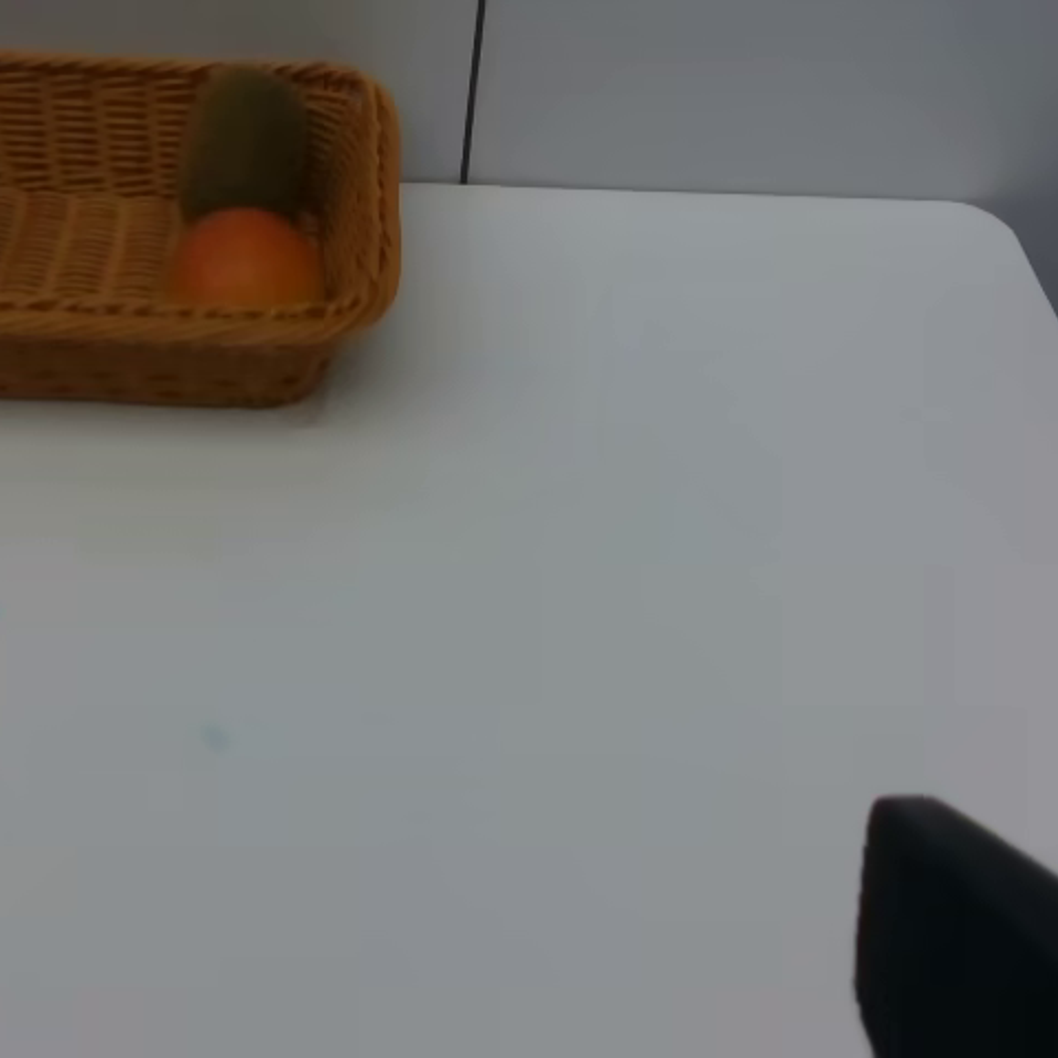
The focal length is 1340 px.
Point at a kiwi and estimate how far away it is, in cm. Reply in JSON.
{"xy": [243, 153], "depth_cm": 59.9}
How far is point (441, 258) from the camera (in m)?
0.652
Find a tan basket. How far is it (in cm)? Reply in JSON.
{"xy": [58, 148], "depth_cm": 65.5}
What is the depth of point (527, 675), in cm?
47.6
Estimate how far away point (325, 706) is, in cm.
46.3
